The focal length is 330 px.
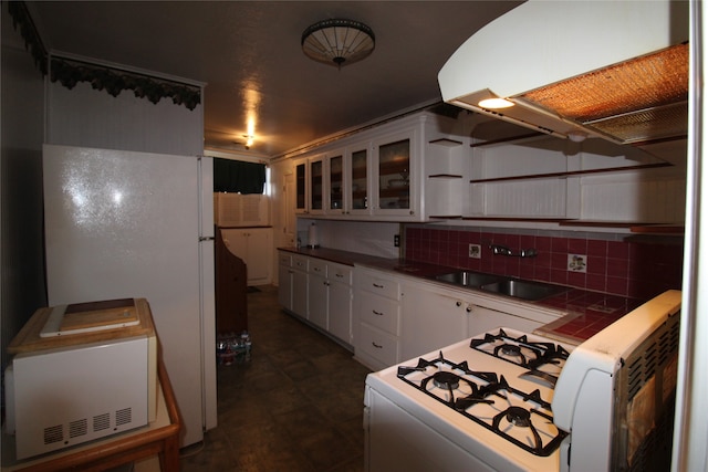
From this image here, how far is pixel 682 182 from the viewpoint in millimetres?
1733

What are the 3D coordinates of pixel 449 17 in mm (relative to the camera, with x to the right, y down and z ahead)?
(485, -1111, 1681)

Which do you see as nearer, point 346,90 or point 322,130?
point 346,90

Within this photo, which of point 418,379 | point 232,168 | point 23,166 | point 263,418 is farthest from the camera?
point 232,168

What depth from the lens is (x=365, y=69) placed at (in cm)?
230

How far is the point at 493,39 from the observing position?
0.57 metres

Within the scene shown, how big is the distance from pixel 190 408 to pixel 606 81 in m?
2.34

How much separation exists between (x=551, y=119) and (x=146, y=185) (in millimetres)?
1833

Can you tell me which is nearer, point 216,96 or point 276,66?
point 276,66

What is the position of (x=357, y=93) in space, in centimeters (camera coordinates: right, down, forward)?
(3, -119, 276)

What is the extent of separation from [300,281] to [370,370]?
148 centimetres

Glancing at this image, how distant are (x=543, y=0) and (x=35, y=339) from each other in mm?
1395

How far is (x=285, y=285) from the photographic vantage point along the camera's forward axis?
14.0ft

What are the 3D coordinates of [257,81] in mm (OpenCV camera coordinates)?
(-733, -1172, 2508)

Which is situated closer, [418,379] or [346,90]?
[418,379]

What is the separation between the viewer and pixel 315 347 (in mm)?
3379

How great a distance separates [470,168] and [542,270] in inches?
38.9

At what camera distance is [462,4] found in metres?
1.58

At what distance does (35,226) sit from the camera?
1.73 metres

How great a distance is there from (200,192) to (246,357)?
1.82m

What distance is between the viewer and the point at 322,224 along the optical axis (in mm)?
4785

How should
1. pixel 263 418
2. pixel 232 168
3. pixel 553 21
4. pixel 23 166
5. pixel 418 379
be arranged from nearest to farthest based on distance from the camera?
pixel 553 21, pixel 418 379, pixel 23 166, pixel 263 418, pixel 232 168

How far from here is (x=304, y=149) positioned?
452 cm
